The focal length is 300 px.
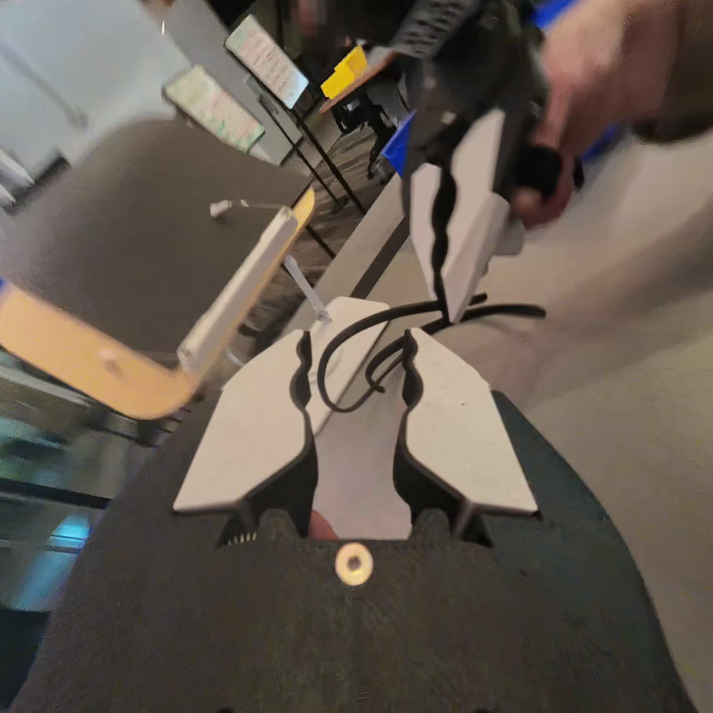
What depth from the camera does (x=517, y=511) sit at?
0.060 metres

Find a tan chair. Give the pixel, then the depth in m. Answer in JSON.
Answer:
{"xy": [96, 366], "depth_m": 0.304}

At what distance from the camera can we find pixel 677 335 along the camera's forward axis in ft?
0.684

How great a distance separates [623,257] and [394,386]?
0.239 meters

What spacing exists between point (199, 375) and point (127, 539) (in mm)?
280

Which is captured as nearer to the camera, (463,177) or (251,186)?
(463,177)

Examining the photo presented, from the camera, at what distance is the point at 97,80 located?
3152mm

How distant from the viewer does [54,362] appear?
0.304 meters

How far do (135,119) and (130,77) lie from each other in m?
4.504

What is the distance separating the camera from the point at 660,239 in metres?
0.250

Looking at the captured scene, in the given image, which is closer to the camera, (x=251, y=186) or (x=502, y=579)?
(x=502, y=579)

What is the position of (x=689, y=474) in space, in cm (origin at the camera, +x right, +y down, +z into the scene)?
(19.1, 6.7, 17.1)

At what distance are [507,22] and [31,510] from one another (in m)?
5.495

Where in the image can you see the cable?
(404, 309)

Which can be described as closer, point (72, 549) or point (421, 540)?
point (421, 540)

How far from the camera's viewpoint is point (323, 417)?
38.9 centimetres

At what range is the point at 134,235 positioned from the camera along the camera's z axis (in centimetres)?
34.9

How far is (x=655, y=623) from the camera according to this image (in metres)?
0.046

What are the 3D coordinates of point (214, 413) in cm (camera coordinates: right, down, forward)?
(-3.9, 1.6, 8.3)
